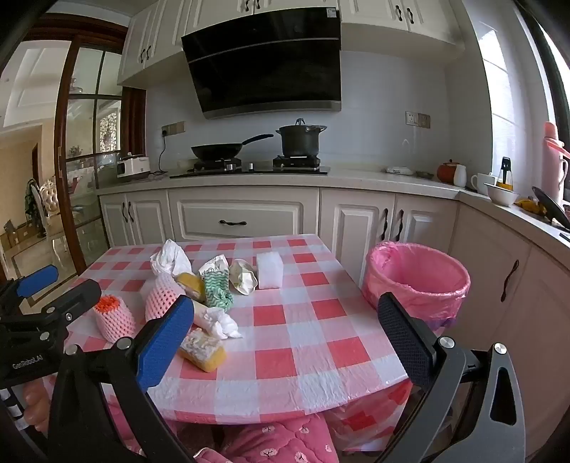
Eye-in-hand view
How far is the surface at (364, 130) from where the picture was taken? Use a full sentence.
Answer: The surface at (364, 130) has a depth from the camera of 117.0 cm.
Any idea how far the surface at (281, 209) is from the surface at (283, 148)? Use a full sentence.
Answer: The straight-line distance between the surface at (281, 209) and the surface at (283, 148) is 36.5 cm.
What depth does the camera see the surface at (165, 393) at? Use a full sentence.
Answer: In this image, the depth of the surface at (165, 393) is roughly 20.9 cm.
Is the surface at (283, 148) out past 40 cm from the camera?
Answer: Yep.
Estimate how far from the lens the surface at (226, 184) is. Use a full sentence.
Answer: The surface at (226, 184) appears at a camera distance of 86.0 cm.
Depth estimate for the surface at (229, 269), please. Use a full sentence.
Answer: Along the camera's viewing axis, the surface at (229, 269) is 49.5 cm out.
